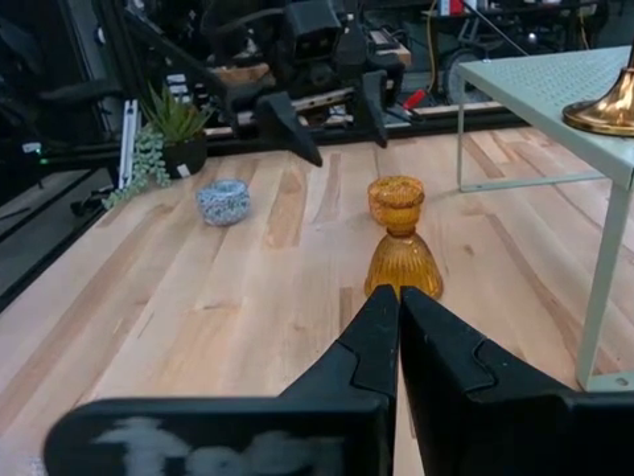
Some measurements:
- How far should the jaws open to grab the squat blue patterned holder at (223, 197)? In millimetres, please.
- My estimate is 60 mm.
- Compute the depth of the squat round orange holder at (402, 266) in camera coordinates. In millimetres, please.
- Somewhere near 369 mm.
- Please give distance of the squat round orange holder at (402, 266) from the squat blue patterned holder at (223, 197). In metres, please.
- About 0.255 m apart.
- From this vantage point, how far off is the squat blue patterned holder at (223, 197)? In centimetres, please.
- About 51.1 cm.
